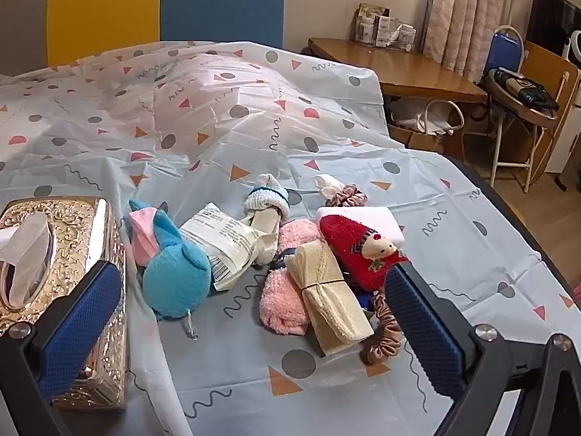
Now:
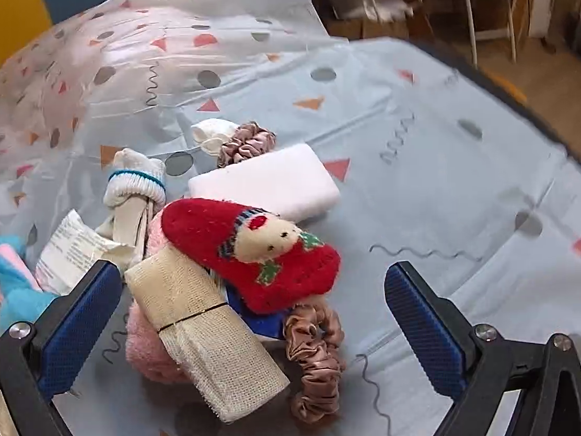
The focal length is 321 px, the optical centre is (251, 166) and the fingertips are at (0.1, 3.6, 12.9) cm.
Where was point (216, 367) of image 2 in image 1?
[347, 309]
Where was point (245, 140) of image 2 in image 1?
[351, 195]
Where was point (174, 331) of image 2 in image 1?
[318, 289]
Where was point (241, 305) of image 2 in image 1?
[353, 284]
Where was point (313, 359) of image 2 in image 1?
[392, 316]
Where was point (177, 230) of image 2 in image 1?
[333, 230]
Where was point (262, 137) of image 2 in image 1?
[361, 196]
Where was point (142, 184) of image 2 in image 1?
[282, 202]
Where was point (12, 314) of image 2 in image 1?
[189, 259]
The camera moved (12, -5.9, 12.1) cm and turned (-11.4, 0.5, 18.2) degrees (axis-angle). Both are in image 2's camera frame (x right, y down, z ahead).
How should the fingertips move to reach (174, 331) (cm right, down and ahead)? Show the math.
Same point in image 1: (318, 289)
Lens distortion: too large to triangulate
Depth by eye ≈ 15.5 cm
Right of the camera ≈ -4.2 cm
Down from the camera ≈ 9.0 cm
From the fingertips = (right, down, depth) − fingertips = (-4.2, 9.0, 15.5) − (0.1, 3.6, 12.9) = (-4.3, 5.4, 2.6) cm
Would closing now pinch that exact spot? no
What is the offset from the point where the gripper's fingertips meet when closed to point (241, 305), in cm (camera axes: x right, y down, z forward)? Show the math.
Same point in image 1: (353, 284)
Lens distortion: too large to triangulate
Depth by eye ≈ 17.3 cm
Right of the camera ≈ -0.6 cm
Down from the camera ≈ 8.0 cm
From the fingertips = (right, down, depth) − fingertips = (-0.6, 8.0, 17.3) − (0.1, 3.6, 12.9) = (-0.7, 4.4, 4.4) cm
Would closing now pinch that exact spot? no
